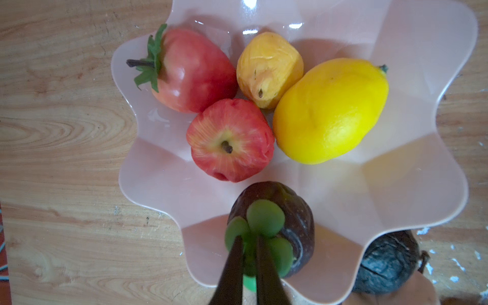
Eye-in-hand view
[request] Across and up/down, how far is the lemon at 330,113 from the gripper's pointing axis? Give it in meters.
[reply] right by 0.053m, up by 0.057m
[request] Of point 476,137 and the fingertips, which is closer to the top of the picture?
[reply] point 476,137
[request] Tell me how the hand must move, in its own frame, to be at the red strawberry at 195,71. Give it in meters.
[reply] left by 0.036m, up by 0.079m, forward by 0.069m
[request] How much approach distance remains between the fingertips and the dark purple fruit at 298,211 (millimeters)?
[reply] around 17mm
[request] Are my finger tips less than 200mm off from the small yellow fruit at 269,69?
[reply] yep
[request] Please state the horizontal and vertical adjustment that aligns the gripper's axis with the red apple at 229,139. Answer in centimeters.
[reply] left by 1.2cm, up by 3.9cm
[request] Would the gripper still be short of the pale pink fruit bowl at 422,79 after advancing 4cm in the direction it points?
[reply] yep
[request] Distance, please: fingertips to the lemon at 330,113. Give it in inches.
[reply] around 3.5in
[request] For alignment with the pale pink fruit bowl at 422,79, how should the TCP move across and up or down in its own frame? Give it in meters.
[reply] right by 0.120m, up by 0.074m
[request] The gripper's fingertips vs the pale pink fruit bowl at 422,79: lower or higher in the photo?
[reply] lower
